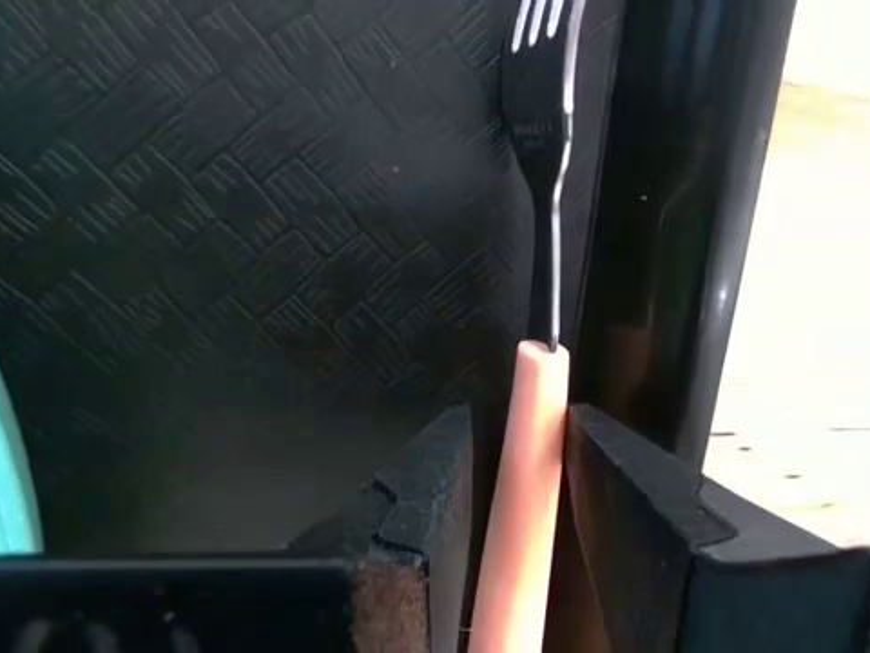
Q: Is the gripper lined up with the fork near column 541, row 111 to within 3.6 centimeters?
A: No.
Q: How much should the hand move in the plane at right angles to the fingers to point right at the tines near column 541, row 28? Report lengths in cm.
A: 0.2 right and 6.8 up
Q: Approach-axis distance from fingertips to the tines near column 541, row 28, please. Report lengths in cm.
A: 1.7
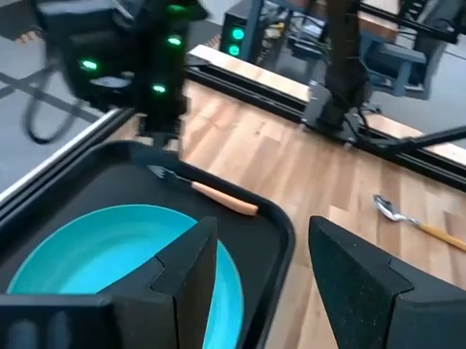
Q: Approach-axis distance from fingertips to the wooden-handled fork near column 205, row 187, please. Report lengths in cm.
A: 38.1
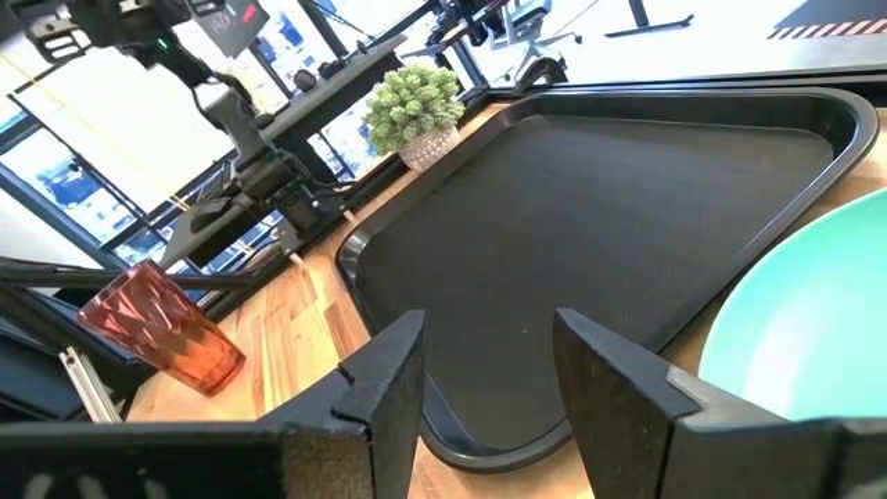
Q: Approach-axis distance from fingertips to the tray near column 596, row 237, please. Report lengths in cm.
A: 24.3
